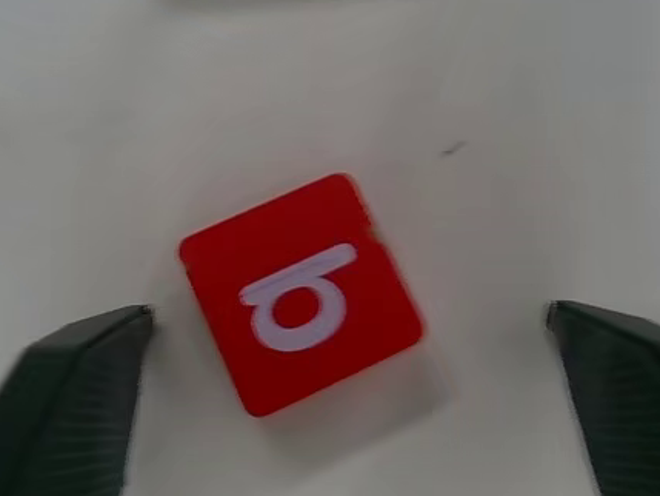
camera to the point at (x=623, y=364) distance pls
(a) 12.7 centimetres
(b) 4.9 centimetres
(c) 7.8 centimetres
c
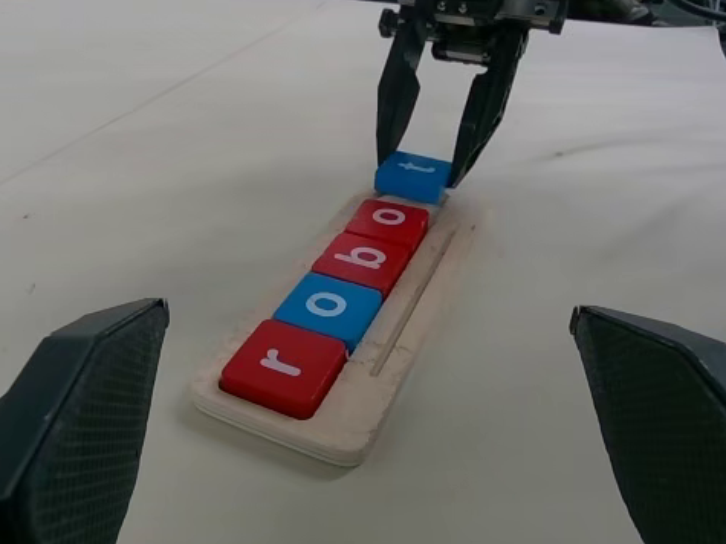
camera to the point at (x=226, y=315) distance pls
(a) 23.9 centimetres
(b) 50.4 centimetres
a
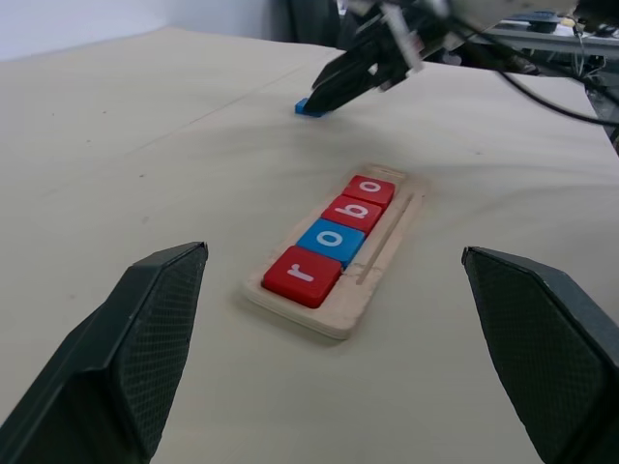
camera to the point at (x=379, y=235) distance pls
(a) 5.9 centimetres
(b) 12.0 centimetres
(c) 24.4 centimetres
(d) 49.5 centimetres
c
